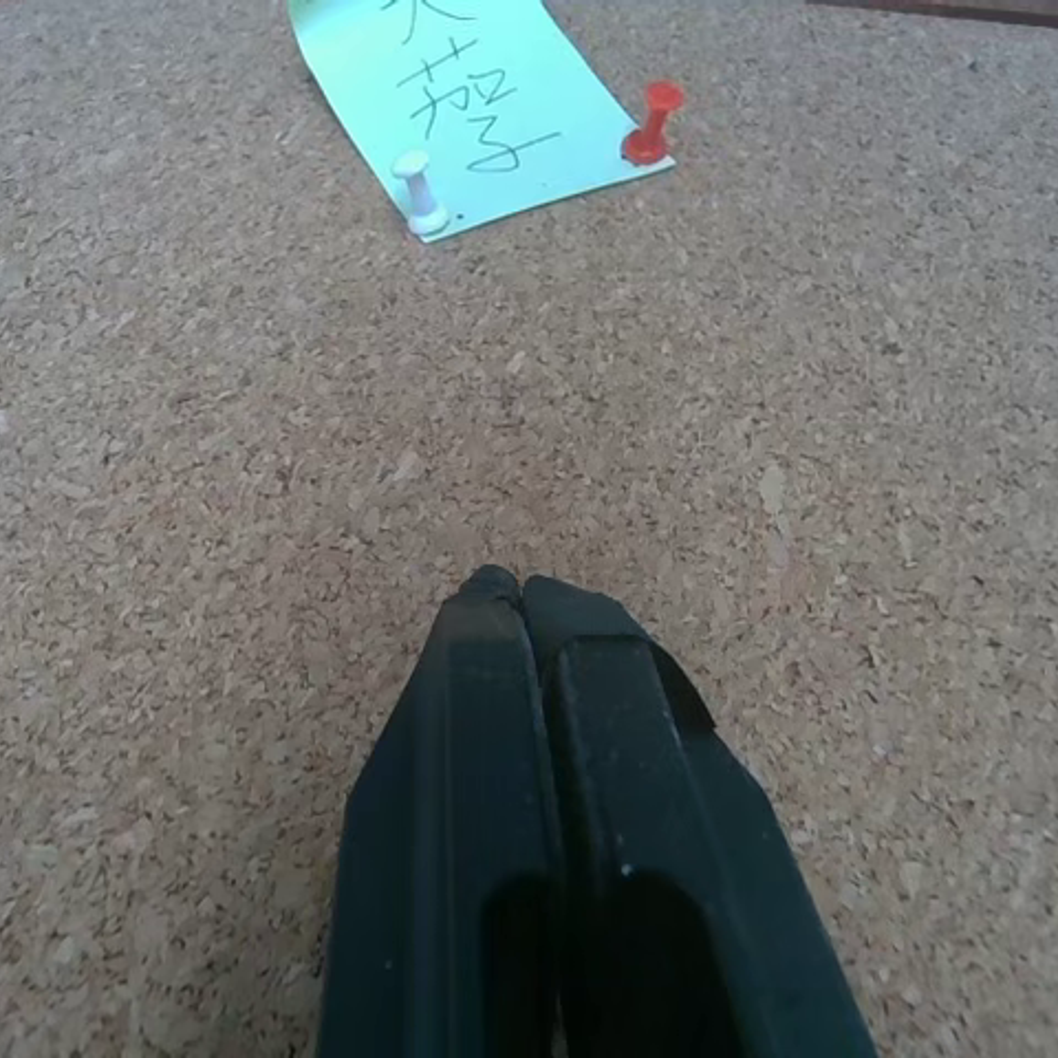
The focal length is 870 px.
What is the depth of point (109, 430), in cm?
12.5
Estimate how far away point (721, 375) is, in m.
0.128
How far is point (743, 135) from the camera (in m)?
0.163
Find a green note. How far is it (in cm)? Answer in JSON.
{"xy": [466, 100], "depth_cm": 17.2}
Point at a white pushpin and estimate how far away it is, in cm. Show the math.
Location: (424, 190)
Edges: (404, 155), (433, 232)
Span in the image = √((433 - 404)² + (232 - 155)²) = 82 px
Actual span ≈ 1.3 cm
Distance from the camera = focal length × actual span / span in the image = 870 × 1.3 / 82 = 13.8 cm
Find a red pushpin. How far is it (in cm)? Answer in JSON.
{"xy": [649, 124], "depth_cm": 16.2}
